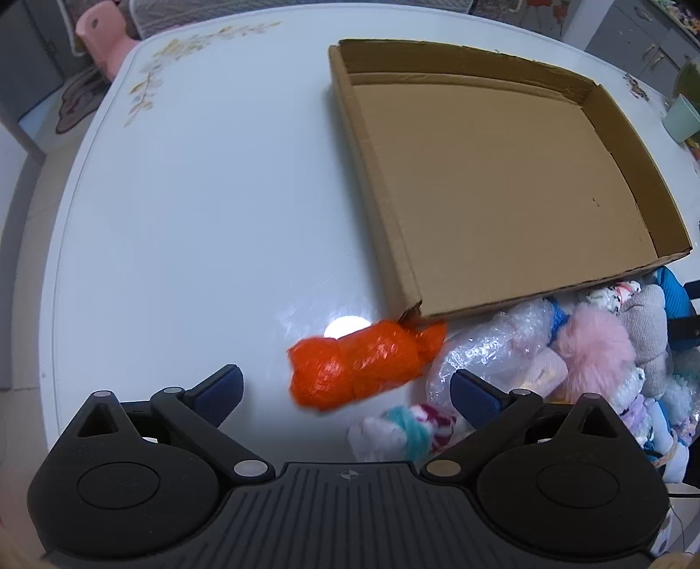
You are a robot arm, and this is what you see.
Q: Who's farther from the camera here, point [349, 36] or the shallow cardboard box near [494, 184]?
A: point [349, 36]
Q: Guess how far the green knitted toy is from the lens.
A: not visible
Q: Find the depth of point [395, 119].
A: 21.9 cm
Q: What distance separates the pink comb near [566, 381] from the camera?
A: pink comb not visible
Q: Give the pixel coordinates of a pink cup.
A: not in view
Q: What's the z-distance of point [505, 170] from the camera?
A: 21.7 cm
